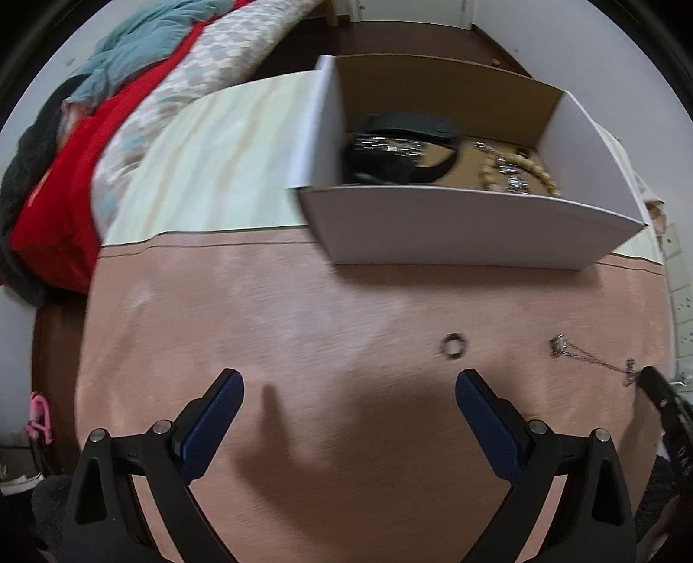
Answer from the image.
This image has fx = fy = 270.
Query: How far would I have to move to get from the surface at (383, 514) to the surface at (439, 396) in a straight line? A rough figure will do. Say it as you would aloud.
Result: seven centimetres
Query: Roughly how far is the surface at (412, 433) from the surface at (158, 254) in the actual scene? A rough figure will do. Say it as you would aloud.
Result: twenty-one centimetres
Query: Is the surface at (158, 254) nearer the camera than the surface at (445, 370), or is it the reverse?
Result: the surface at (445, 370)
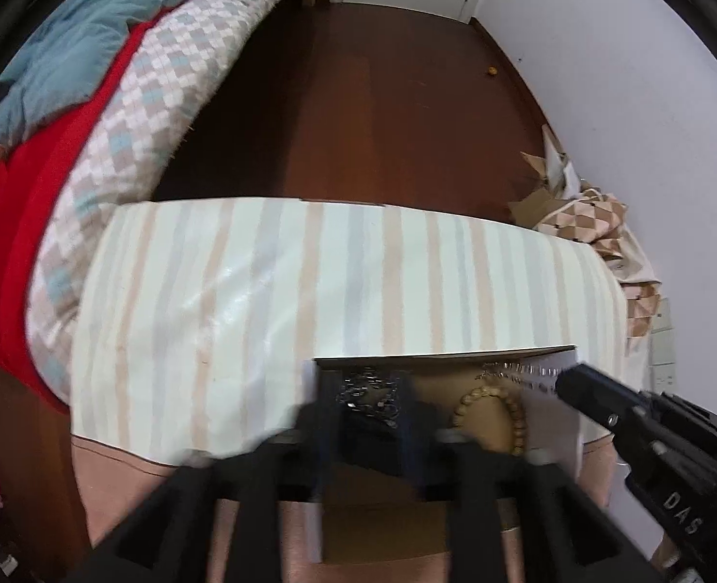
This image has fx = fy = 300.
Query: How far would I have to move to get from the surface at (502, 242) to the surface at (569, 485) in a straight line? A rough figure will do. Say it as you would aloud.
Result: twenty-four centimetres
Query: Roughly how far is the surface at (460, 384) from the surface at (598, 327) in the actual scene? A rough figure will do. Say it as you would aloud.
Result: eighteen centimetres
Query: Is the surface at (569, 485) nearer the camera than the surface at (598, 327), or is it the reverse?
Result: the surface at (569, 485)
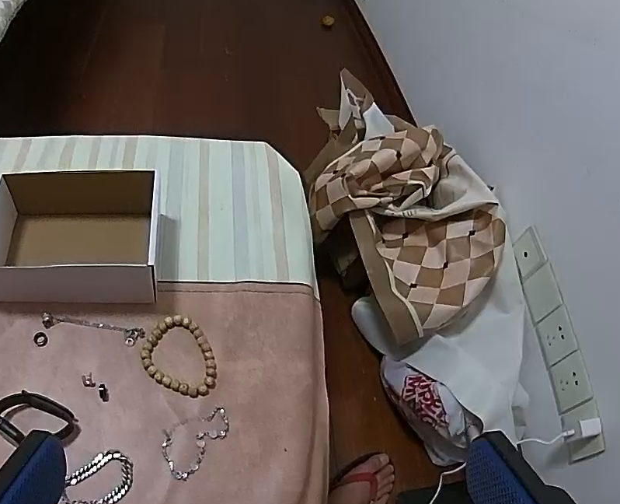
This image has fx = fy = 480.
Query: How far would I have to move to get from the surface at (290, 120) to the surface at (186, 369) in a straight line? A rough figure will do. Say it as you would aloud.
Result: one hundred five centimetres
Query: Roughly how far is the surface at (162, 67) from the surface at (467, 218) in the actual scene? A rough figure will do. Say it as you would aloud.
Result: one hundred five centimetres
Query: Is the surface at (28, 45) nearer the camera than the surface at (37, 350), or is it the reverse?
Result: the surface at (37, 350)
